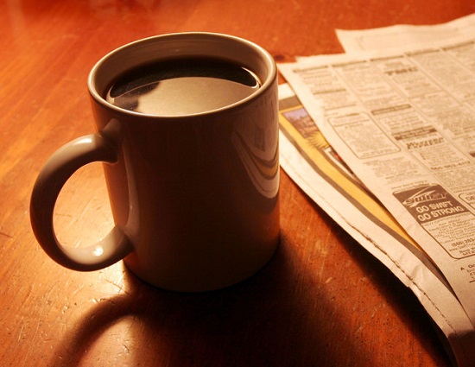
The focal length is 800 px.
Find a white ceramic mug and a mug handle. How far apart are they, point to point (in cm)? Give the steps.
White ceramic mug: pixel (175, 175), depth ≈ 34.4 cm
Mug handle: pixel (49, 198), depth ≈ 34.4 cm
Offset across the image ≈ 5.5 cm
Depth offset = 34.4 − 34.4 = 0.0 cm
Total distance = √(offset across the image² + depth offset²) = √(5.5² + 0.0²) = 5.5 cm
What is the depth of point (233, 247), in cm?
37.1
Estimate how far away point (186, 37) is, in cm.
39.2
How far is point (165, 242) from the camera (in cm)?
36.5
